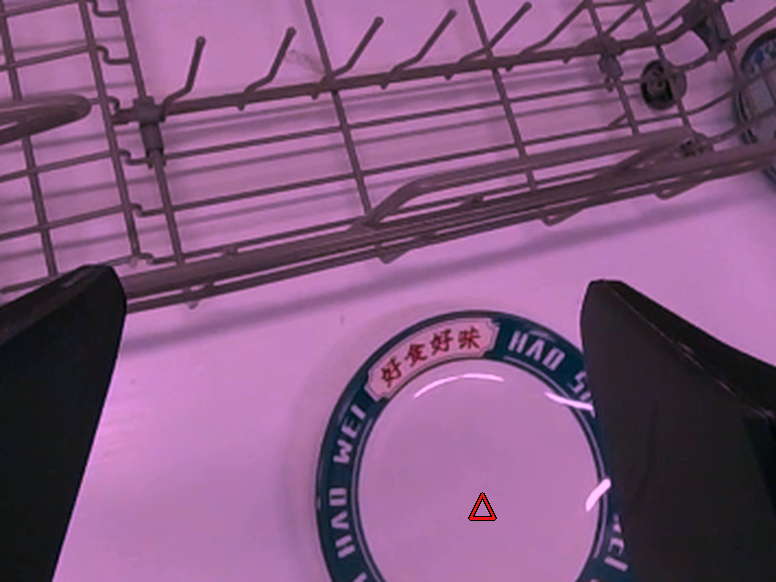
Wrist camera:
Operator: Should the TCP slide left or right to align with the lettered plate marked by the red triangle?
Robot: Right.
